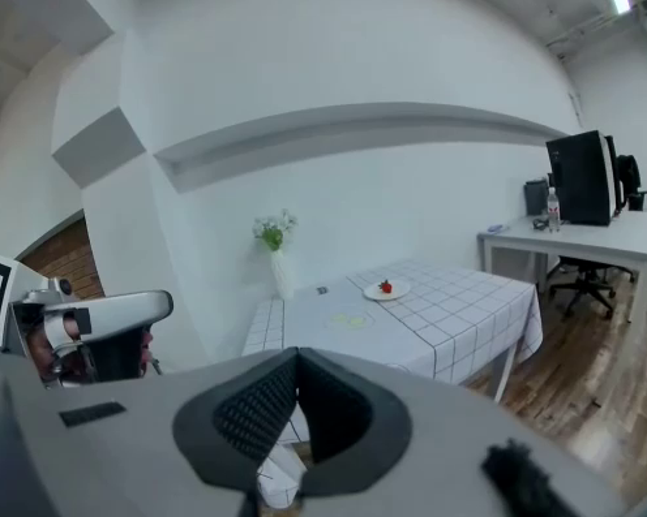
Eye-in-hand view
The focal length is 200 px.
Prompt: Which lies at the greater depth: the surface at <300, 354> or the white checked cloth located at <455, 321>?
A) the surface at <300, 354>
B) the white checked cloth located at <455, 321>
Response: B) the white checked cloth located at <455, 321>

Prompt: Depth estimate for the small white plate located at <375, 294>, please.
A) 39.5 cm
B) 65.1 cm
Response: B) 65.1 cm

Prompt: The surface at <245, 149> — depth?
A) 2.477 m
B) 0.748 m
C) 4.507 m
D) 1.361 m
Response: B) 0.748 m

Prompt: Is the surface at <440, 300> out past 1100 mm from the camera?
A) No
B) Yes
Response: A) No

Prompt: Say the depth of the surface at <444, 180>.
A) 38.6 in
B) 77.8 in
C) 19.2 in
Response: A) 38.6 in

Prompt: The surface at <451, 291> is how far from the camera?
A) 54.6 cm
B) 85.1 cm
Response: A) 54.6 cm

